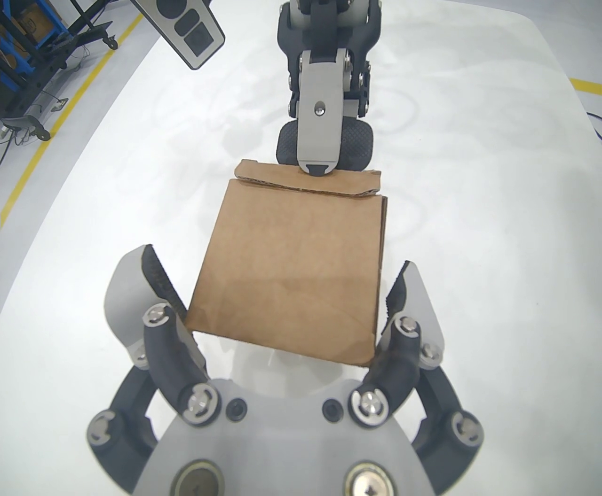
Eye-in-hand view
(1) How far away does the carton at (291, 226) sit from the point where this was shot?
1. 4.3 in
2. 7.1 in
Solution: 1. 4.3 in
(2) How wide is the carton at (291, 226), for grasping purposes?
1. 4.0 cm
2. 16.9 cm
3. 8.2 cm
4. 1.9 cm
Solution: 3. 8.2 cm
